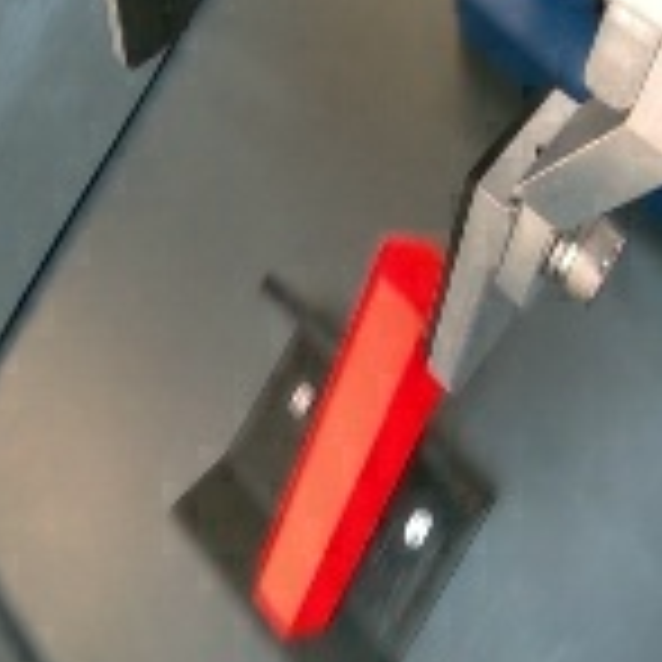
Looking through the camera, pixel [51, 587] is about 40.6 centimeters away.
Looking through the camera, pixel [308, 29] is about 40.6 centimeters away.
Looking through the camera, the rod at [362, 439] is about 27.6 centimeters away.
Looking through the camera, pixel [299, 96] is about 40.3 centimeters away.
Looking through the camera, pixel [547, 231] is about 11.1 centimeters away.
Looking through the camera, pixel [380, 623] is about 35.4 centimeters away.
